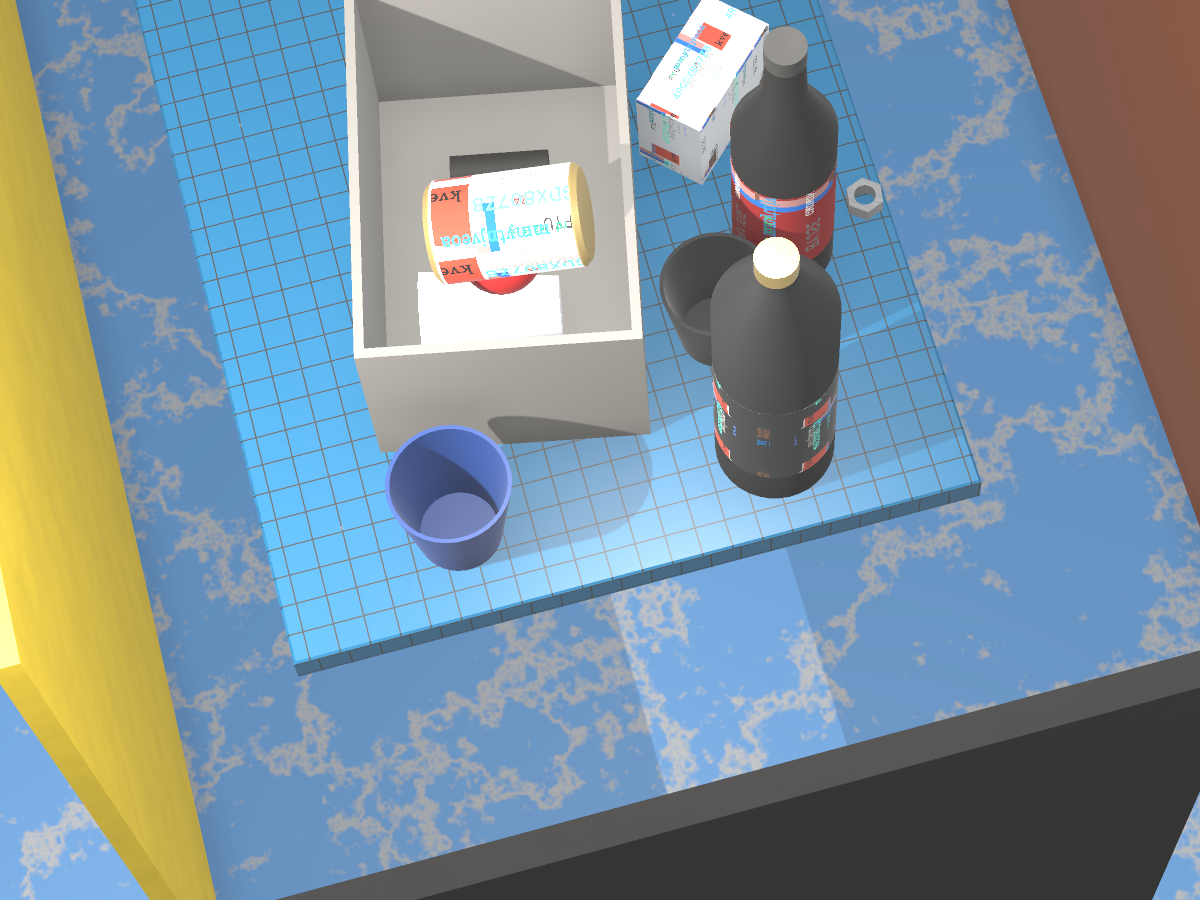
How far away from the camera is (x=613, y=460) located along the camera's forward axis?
7.742 feet

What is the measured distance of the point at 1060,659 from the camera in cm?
311.4

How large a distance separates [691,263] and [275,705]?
950 mm

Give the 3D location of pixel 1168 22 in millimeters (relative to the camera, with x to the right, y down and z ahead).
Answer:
(495, -372, 2791)

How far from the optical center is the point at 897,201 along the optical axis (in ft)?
10.867

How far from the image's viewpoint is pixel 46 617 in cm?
234.6

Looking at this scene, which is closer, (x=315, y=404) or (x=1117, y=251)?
(x=315, y=404)

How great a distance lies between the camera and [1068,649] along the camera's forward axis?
311.7 centimetres

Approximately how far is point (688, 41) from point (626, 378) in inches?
11.26

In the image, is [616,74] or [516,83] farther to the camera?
[516,83]

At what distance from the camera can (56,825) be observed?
10.160ft

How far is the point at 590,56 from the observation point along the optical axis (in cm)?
243.4

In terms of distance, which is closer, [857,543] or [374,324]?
[374,324]

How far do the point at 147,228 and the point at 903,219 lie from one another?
0.785 meters

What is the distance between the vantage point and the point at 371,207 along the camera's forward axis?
7.717 ft

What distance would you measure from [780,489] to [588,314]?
8.10 inches

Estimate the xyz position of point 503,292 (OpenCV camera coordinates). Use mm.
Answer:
(-70, -114, 2321)

